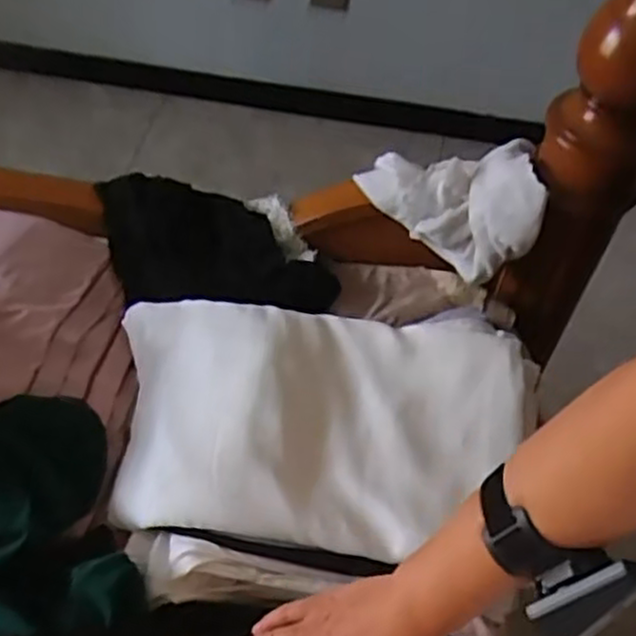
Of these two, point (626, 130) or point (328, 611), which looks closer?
point (328, 611)

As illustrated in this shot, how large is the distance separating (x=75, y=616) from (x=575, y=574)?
38.2 cm

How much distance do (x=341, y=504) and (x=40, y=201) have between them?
1.990ft

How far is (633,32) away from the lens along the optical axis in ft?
2.29

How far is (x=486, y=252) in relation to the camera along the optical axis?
849 millimetres

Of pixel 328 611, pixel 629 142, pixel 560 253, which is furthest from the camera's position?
pixel 560 253

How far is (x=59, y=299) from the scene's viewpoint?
815mm

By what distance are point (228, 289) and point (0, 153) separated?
140.8cm

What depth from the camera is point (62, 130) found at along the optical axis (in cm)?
204.3

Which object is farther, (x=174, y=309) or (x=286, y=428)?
(x=174, y=309)

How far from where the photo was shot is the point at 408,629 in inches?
18.95

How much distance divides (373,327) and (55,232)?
15.03 inches

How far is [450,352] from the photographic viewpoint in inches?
28.66

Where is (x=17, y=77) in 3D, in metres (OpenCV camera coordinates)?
(-0.841, -0.659, 2.186)

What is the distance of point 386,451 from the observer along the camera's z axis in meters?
0.69

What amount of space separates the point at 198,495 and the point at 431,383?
0.817 feet

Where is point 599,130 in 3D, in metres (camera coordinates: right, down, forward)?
(0.269, -0.174, 0.745)

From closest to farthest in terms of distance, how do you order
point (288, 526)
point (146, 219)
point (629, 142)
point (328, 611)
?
point (328, 611), point (288, 526), point (629, 142), point (146, 219)

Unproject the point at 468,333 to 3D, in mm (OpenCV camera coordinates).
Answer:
(148, 18, 733)

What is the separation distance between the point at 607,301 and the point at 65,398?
1128 millimetres

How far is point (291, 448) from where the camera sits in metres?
0.67

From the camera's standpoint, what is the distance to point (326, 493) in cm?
65.2

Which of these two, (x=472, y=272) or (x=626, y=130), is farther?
(x=472, y=272)
